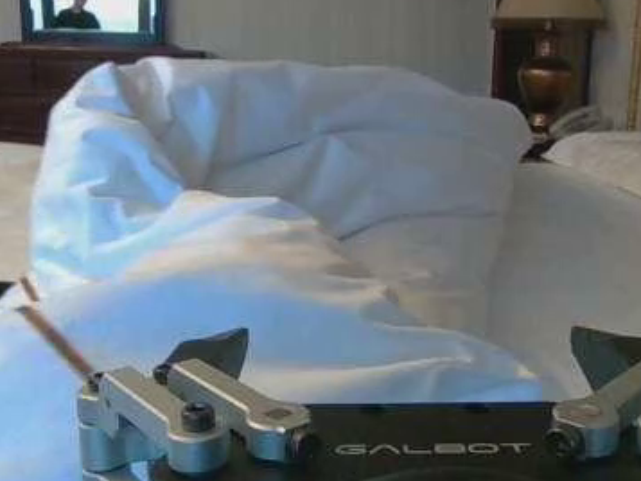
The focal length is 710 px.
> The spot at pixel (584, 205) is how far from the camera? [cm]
149.8 cm
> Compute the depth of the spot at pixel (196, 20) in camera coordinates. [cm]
367.9 cm
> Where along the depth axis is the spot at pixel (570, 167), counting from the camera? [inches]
75.9 in
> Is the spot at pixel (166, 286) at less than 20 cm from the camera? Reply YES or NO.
NO
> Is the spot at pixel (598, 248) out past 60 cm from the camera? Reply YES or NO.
YES
